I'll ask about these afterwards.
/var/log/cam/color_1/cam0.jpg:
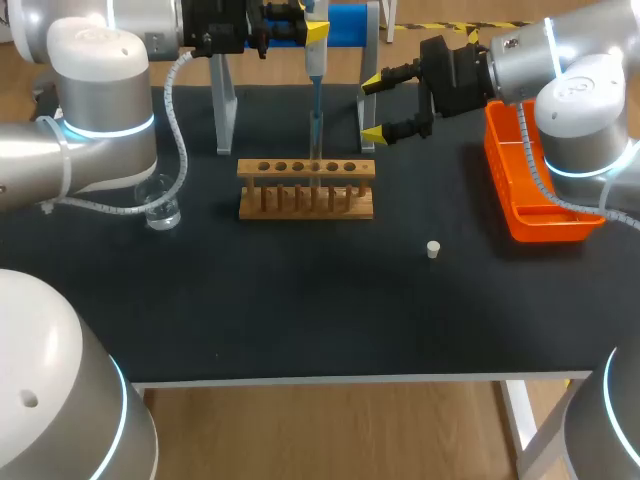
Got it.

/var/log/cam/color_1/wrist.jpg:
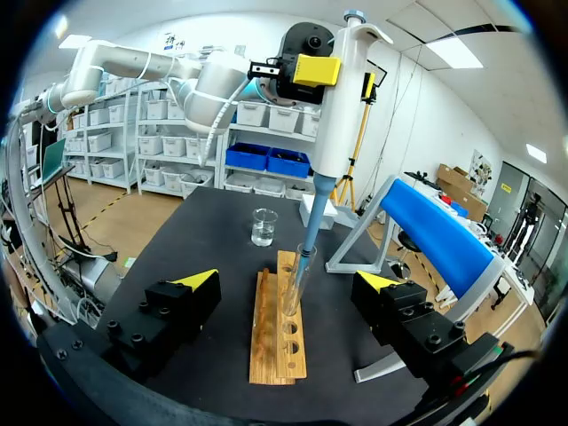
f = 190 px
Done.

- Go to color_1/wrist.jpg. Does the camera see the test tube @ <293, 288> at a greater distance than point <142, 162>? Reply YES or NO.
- NO
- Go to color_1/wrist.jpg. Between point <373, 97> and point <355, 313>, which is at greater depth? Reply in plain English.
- Between point <373, 97> and point <355, 313>, the more distant from the lens is point <373, 97>.
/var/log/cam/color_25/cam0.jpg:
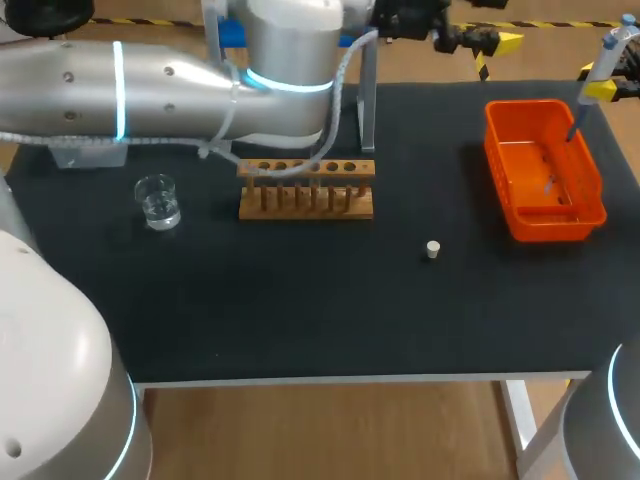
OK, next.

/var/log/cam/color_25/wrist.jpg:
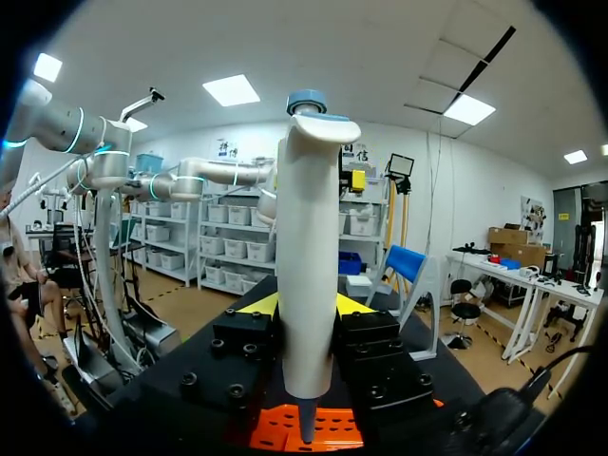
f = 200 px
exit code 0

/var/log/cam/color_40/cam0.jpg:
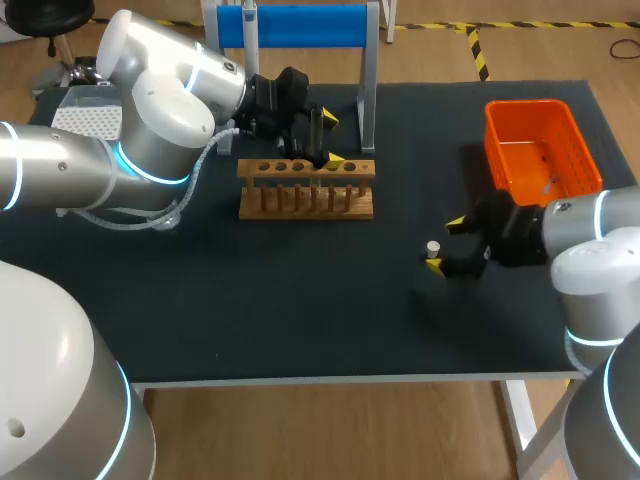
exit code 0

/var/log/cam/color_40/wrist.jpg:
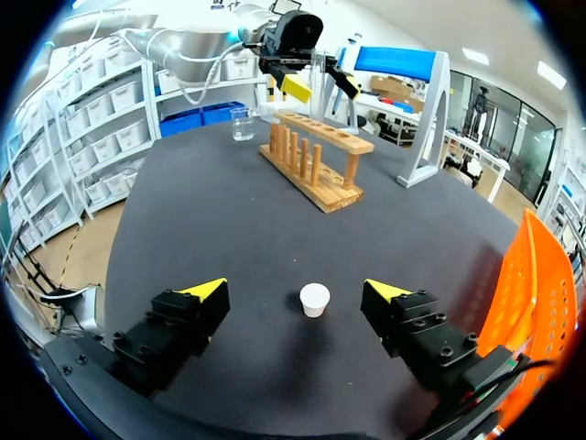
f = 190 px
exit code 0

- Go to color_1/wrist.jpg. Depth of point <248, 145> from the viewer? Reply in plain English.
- Point <248, 145> has a depth from the camera of 7.1 ft.
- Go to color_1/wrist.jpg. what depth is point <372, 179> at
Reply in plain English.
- Seen from the camera, point <372, 179> lies at a depth of 8.3 ft.
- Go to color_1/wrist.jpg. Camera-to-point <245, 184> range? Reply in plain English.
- Seen from the camera, point <245, 184> lies at a depth of 6.6 ft.
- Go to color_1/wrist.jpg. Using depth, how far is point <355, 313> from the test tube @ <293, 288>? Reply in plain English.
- The real-world distance between point <355, 313> and the test tube @ <293, 288> is approximately 0.8 ft.
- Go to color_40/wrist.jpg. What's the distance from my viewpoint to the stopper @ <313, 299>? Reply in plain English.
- The distance from the camera to the stopper @ <313, 299> is 0.4 ft.
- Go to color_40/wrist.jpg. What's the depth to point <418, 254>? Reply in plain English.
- The camera depth at point <418, 254> is 0.6 ft.
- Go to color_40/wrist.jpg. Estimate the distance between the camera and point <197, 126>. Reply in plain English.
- From where the picture was taken, point <197, 126> is about 4.8 ft away.
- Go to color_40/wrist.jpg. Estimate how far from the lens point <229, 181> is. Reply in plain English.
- The distance between the camera and point <229, 181> comes out to 1.0 ft.
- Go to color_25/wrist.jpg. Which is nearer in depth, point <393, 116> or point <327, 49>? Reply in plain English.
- The nearer to the camera, of point <393, 116> and point <327, 49>, is point <327, 49>.
